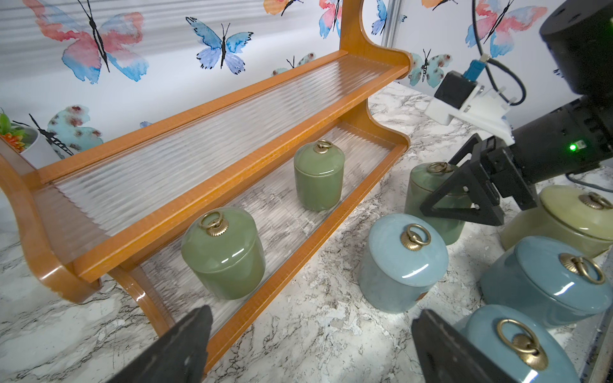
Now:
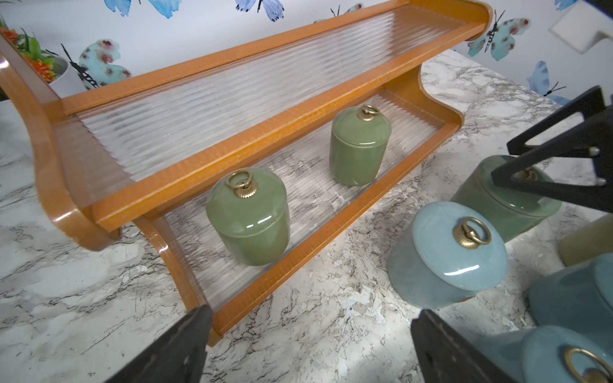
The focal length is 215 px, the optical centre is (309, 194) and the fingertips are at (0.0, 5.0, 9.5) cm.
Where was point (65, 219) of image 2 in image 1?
[51, 275]
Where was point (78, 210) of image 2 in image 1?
[62, 267]
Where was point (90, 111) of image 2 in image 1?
[66, 177]
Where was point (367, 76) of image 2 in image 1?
[324, 113]
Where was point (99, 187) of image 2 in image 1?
[78, 245]
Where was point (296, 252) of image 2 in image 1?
[272, 280]
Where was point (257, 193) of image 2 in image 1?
[228, 229]
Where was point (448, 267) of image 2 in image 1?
[401, 270]
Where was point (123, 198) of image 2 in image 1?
[102, 251]
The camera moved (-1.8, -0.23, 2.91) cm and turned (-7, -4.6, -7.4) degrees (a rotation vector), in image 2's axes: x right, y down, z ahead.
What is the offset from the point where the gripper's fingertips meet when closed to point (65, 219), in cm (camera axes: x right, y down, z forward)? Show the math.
Same point in image 1: (51, 275)
Lens distortion: small
With the camera's turn undone = (51, 275) rotated by (7, 4.6, 7.4) degrees = (90, 212)
Parallax in x = 90 - 65 = 25 px
Pixels from centre = 90 - 309 = -219 px
Depth = (focal length * move right - pixels from centre * move ahead) / parallax = (215 * (-1.8) - (-219) * 2.91) / 25 = (-387 - (-637.29)) / 25 = 250.29 / 25 = 10.0 cm
Right of the camera ~ -11.4 cm
Down from the camera ~ 1.0 cm
From the fingertips = (right, down, depth) - fingertips = (-11.4, 1.0, 10.0) - (0.0, 5.0, 9.5) = (-11.4, -4.0, 0.5) cm
Would closing now pinch that exact spot? no
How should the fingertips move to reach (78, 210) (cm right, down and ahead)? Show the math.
Same point in image 1: (62, 267)
Lens distortion: small
With the camera's turn undone = (62, 267) rotated by (7, 4.6, 7.4) degrees = (99, 207)
Parallax in x = 99 - 78 = 21 px
Pixels from centre = 99 - 309 = -210 px
Depth = (focal length * move right - pixels from centre * move ahead) / parallax = (215 * (-1.8) - (-210) * 2.91) / 21 = (-387 - (-611.1)) / 21 = 224.1 / 21 = 10.7 cm
Right of the camera = (x - centre x) * depth / focal length = (78 - 309) * 10.7 / 215 = -11.5 cm
Down from the camera = (y - centre y) * depth / focal length = (210 - 194) * 10.7 / 215 = 0.8 cm
From the fingertips = (right, down, depth) - fingertips = (-11.5, 0.8, 10.7) - (0.0, 5.0, 9.5) = (-11.5, -4.2, 1.2) cm
Would closing now pinch that exact spot? no
